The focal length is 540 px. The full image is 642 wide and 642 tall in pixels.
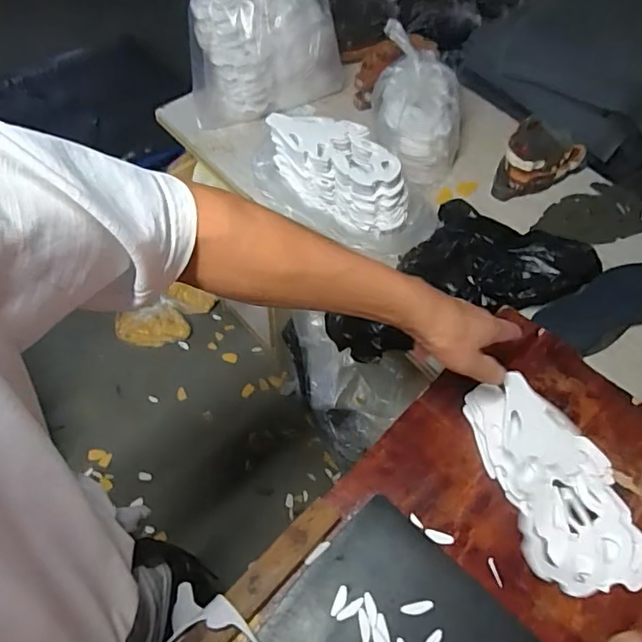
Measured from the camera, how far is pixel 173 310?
1.696m

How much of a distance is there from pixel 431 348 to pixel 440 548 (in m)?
0.223

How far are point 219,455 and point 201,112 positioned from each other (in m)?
0.892

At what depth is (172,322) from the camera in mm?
1684

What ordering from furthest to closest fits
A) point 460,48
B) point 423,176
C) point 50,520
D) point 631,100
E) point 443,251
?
point 460,48, point 631,100, point 423,176, point 443,251, point 50,520

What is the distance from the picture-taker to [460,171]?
117.0 centimetres

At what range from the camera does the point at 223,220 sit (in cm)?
41.5

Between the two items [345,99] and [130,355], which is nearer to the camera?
[345,99]

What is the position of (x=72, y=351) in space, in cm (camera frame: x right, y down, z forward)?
(-75.5, 9.6, 163.1)

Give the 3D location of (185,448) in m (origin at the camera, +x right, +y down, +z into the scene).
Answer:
(-0.389, 0.366, 1.519)

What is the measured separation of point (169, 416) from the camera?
62.03 inches

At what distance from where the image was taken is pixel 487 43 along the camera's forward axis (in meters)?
1.738

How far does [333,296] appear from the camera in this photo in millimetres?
469

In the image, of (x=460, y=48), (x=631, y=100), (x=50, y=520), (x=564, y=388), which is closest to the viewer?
(x=50, y=520)

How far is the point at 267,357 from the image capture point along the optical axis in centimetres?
167.2

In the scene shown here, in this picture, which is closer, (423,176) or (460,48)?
(423,176)

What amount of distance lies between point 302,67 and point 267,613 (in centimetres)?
94.4

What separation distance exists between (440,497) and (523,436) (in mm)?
112

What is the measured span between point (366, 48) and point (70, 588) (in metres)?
1.179

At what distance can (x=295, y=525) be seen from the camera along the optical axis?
55.1 centimetres

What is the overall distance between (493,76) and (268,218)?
4.811 feet

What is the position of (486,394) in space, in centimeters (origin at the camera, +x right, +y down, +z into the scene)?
(19.5, 8.7, 62.6)

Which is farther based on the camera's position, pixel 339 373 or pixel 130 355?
pixel 130 355
